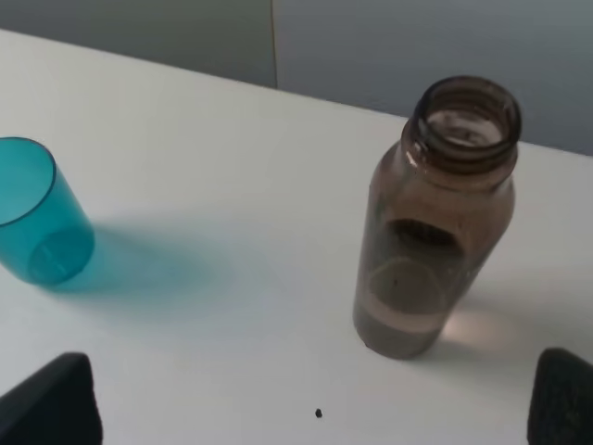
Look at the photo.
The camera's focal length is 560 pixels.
[INFO] camera-to-spot at pixel (289, 184) distance (inches): 18.1
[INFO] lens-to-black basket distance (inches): black basket not found
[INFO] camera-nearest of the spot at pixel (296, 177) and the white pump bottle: not in the image
[INFO] the bottle observed depth (inches): 9.8
[INFO] depth to the spot at pixel (472, 273) (inches): 11.0
